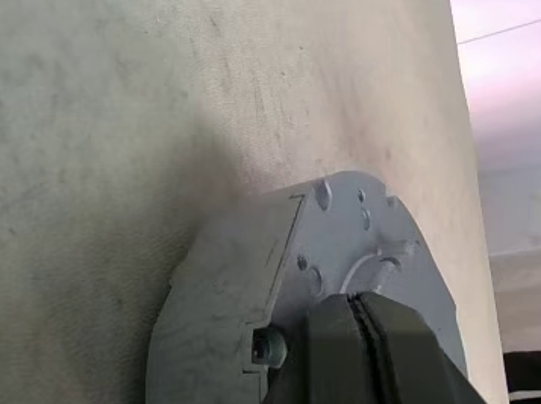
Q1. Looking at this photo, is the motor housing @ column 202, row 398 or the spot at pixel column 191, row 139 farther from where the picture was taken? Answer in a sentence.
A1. Between the motor housing @ column 202, row 398 and the spot at pixel column 191, row 139, the object deeper in the scene is the spot at pixel column 191, row 139.

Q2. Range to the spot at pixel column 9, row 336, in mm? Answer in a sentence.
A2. The spot at pixel column 9, row 336 is at a depth of 81 mm.

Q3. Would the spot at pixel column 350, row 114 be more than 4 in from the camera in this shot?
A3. Yes

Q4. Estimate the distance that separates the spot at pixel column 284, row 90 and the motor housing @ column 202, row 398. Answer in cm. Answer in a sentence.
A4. As the crow flies, the spot at pixel column 284, row 90 to the motor housing @ column 202, row 398 is 11.2 cm.

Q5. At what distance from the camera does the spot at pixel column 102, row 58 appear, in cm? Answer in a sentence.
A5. From the lens, the spot at pixel column 102, row 58 is about 10.9 cm away.

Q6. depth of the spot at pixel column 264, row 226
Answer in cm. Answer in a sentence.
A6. The spot at pixel column 264, row 226 sits 10.6 cm from the camera.

